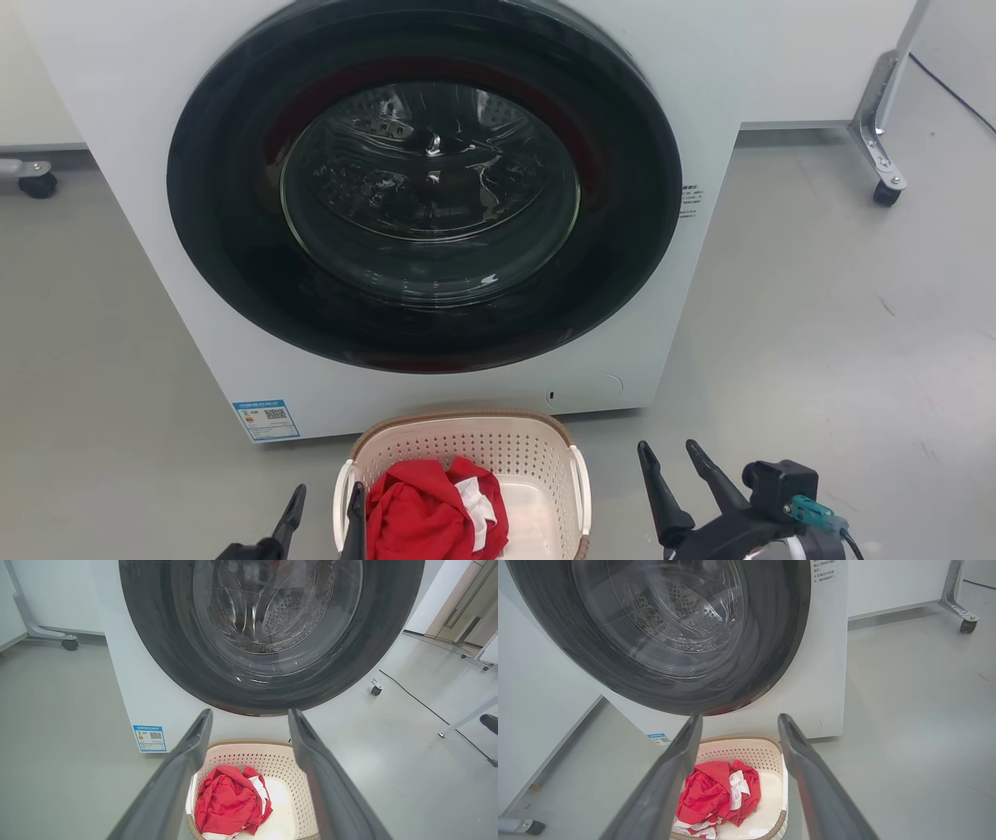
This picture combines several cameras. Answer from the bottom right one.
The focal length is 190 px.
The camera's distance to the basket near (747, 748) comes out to 50.6 centimeters.
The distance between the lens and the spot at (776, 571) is 26.3 centimeters.
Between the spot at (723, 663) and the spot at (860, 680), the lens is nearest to the spot at (723, 663).
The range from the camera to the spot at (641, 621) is 39.7 centimeters.
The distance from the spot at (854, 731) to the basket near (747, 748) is 33.5 centimeters.
